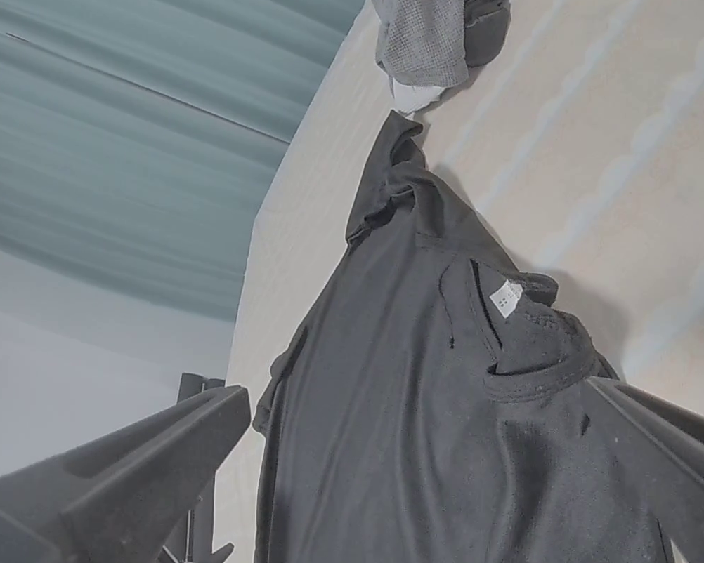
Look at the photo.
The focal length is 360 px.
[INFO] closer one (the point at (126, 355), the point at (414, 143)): the point at (414, 143)
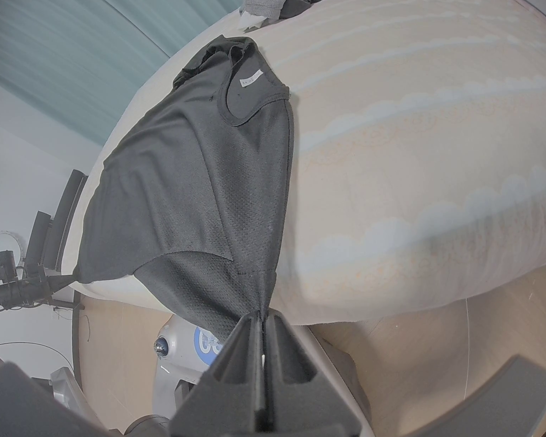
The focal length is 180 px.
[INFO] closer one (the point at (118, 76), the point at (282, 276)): the point at (282, 276)
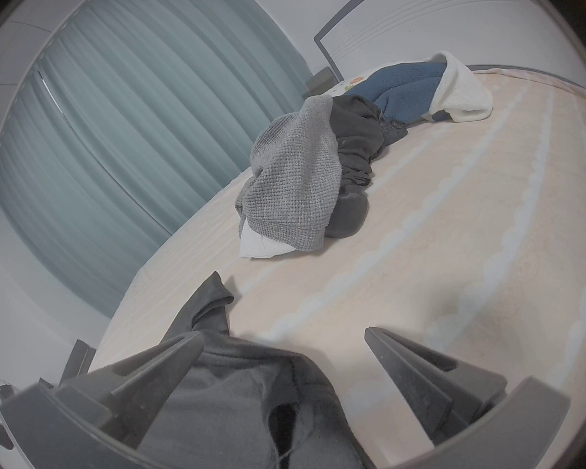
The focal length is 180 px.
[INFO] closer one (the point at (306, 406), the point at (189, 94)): the point at (306, 406)
